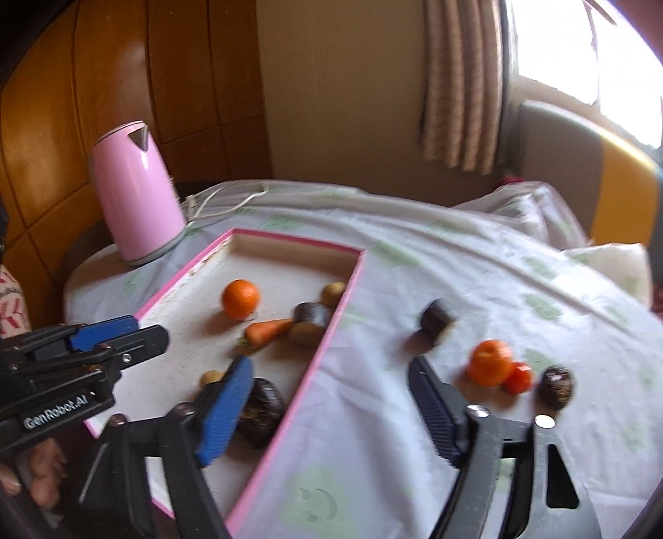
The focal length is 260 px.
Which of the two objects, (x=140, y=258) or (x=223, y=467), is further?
(x=140, y=258)

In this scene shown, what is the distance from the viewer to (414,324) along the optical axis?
0.772ft

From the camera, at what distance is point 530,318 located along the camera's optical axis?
0.737ft

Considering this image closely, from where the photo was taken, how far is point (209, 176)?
122.7 cm

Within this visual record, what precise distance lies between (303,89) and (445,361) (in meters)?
1.585

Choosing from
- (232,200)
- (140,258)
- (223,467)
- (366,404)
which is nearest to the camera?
(223,467)

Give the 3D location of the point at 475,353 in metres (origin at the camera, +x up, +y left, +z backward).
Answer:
(-0.052, -0.119, -0.180)

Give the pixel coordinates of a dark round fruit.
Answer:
(557, 386)

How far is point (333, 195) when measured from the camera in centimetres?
43.2

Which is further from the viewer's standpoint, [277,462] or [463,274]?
[463,274]

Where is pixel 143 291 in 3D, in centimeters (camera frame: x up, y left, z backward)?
(-0.3, 26.4, -29.0)

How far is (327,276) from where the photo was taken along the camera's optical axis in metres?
0.286

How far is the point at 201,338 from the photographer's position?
221 millimetres

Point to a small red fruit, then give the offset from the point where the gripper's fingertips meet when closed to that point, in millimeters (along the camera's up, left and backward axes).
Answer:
(519, 377), offset (-37, -156, -29)

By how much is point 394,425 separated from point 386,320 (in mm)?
105

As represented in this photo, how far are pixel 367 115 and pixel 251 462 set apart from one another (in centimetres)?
140.6

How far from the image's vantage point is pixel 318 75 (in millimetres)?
1055

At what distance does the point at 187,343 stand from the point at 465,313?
0.283m

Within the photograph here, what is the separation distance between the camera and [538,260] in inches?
11.87
